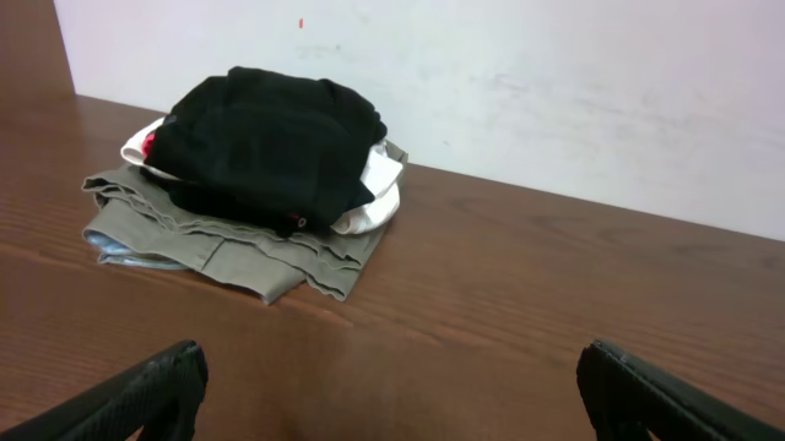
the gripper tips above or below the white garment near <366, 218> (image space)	Below.
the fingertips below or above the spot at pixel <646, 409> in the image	Above.
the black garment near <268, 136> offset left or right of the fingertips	Left 4.4 inches.
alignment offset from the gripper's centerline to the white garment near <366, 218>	Left 1.1 inches, then down 3.6 inches.
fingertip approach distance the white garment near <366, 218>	10.6 inches.
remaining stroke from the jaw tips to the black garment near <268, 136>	10.8 inches.
